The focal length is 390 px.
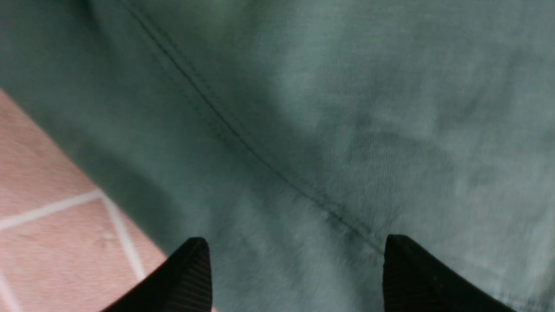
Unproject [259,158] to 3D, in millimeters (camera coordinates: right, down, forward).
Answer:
(-9, -2, 134)

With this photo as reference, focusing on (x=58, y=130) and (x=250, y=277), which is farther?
(x=250, y=277)

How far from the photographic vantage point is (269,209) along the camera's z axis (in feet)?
0.46

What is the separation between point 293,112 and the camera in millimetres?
131

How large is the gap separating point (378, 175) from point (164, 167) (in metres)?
0.07

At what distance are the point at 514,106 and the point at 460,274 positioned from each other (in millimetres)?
71

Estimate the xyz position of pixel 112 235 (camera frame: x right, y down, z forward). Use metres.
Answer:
(-0.057, 0.024, 0.131)

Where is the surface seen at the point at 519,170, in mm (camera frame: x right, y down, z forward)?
(93, 3, 158)

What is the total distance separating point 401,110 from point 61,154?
0.11 metres

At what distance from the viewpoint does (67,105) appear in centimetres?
11.5

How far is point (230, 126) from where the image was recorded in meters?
0.13

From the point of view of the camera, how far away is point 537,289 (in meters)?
0.18

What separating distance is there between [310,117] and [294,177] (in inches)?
0.85

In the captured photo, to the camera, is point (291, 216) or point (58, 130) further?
point (291, 216)

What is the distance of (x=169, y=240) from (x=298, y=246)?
46 millimetres

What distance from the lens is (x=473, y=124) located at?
0.15 m

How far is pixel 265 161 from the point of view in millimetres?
134

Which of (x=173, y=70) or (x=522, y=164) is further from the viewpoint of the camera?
(x=522, y=164)

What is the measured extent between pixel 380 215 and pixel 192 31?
9.2cm

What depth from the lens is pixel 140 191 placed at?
12.9 cm

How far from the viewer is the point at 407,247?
103mm
